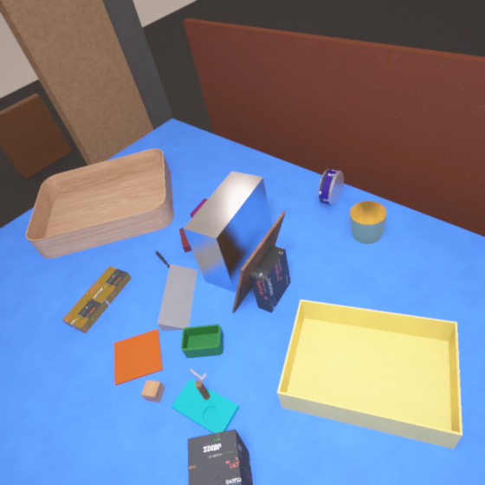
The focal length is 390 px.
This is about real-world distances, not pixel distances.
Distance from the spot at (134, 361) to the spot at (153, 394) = 0.104 m
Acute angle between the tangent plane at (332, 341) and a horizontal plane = 0°
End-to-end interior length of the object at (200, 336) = 0.069 m
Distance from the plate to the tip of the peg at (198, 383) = 0.054 m
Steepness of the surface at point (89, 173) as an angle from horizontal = 90°
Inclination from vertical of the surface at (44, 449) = 90°
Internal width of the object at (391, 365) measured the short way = 0.173 m
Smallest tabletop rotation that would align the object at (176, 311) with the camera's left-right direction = 88°
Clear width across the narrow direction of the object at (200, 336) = 0.043 m
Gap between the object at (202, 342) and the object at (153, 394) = 0.066 m
